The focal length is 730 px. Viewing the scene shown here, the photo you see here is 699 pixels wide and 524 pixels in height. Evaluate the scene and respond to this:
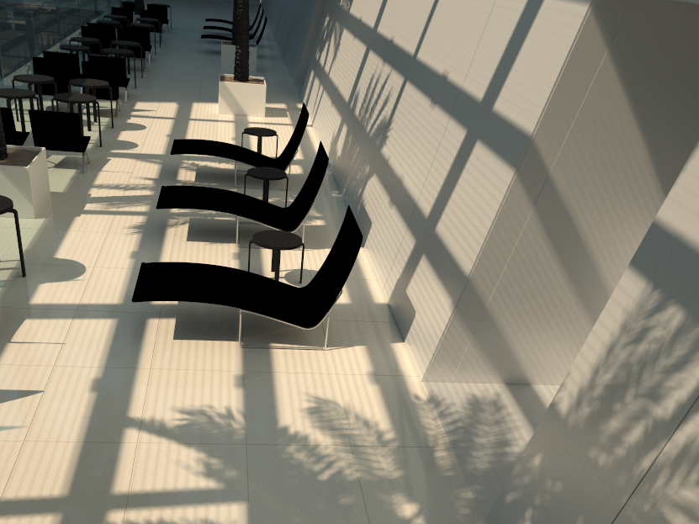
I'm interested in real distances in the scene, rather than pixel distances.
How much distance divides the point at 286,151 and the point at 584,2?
7073 millimetres

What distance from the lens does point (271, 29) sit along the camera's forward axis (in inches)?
1308

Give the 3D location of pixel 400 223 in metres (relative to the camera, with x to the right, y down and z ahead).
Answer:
(0.58, -0.42, 8.61)

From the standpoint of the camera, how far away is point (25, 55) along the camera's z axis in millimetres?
14384

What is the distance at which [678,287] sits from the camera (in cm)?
382

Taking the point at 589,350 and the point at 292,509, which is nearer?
the point at 589,350

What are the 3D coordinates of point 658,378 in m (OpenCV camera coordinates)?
(1.56, 0.59, 3.73)

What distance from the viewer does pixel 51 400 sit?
5735mm

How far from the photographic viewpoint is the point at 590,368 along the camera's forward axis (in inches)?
169

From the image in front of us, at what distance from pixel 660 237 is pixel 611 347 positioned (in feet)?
2.07

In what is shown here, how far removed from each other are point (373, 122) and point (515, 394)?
5.62 metres

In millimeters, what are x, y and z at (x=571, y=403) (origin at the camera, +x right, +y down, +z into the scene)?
(1330, 838, 4362)

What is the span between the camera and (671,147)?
6204 millimetres

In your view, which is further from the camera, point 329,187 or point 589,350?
point 329,187

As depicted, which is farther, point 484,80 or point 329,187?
point 329,187

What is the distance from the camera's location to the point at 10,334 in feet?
21.9

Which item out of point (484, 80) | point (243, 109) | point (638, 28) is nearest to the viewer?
point (638, 28)

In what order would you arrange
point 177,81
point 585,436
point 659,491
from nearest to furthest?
1. point 659,491
2. point 585,436
3. point 177,81

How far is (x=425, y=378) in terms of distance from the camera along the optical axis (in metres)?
6.69

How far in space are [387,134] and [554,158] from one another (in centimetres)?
436

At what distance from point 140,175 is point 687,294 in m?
9.58

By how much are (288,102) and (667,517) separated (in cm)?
1647

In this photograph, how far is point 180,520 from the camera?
4.59 m
